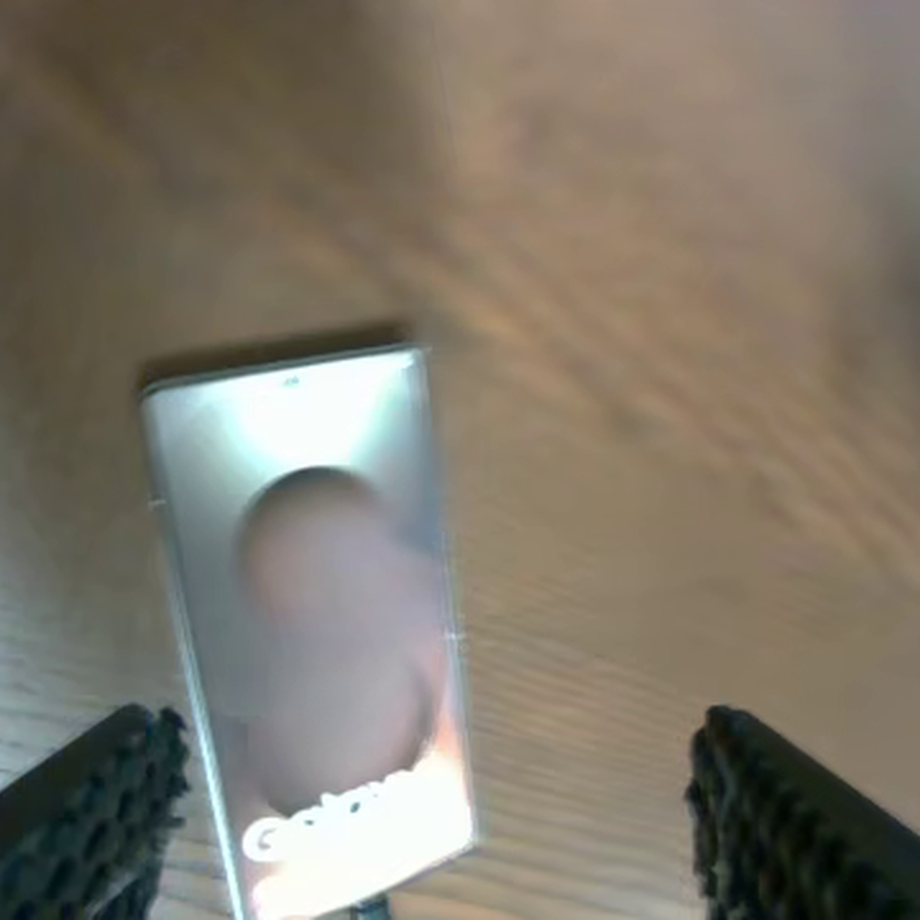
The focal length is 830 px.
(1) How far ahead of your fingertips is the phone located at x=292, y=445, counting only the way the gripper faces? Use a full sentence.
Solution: The remaining forward travel before the fingers are even with the phone located at x=292, y=445 is 12.7 cm.
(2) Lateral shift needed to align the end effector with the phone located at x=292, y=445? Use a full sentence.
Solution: Lining my fingers up with the phone located at x=292, y=445 takes a sideways move of 3.8 cm left.
